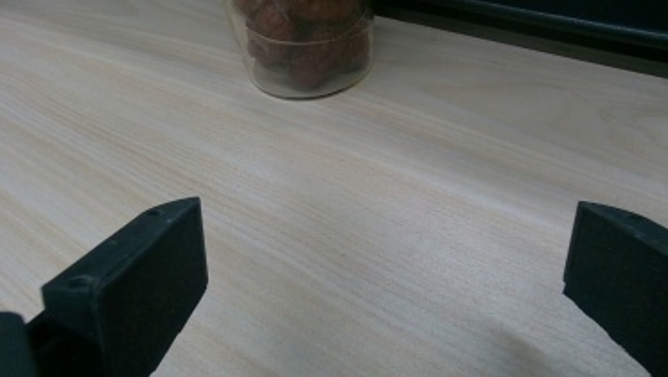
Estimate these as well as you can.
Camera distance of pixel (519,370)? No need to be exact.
0.10 meters

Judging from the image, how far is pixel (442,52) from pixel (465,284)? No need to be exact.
0.13 meters

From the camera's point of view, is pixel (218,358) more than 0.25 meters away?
no

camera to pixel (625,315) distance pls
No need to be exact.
0.07 meters

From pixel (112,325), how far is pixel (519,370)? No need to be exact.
0.10 meters

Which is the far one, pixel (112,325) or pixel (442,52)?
pixel (442,52)

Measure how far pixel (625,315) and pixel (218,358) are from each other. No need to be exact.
0.10 meters

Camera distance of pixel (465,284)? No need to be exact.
0.12 meters

